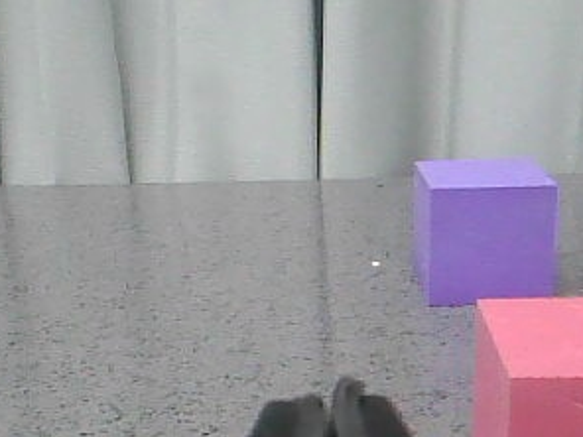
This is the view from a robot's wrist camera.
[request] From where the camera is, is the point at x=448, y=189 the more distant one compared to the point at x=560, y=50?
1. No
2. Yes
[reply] 1. No
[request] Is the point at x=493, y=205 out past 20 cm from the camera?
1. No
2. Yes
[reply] 2. Yes
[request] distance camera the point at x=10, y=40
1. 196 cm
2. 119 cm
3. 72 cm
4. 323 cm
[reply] 3. 72 cm
